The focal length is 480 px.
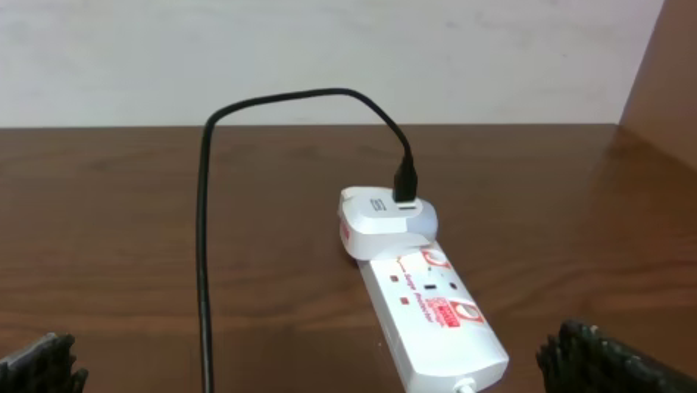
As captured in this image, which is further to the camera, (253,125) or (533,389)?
(253,125)

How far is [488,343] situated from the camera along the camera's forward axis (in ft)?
0.98

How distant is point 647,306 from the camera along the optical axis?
383mm

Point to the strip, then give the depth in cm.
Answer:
[434,311], 31.4 cm

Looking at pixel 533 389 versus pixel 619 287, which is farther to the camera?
pixel 619 287

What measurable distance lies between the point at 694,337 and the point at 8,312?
0.48 m

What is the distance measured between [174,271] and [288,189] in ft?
0.51

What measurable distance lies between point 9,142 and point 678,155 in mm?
803

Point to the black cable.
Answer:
(200, 303)

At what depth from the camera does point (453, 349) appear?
0.29m

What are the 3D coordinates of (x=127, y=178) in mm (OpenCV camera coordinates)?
(-223, -18, 460)

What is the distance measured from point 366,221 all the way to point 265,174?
0.617 feet

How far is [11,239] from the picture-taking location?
363 mm

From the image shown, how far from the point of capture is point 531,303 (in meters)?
0.37

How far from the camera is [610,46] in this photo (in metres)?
0.66

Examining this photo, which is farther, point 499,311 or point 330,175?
point 330,175

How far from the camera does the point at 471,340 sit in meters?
0.30

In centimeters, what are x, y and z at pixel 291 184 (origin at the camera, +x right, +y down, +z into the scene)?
(-5.8, -1.2, 48.2)

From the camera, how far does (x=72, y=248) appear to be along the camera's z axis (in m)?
0.36

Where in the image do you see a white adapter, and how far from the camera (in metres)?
(383, 220), 0.342 metres
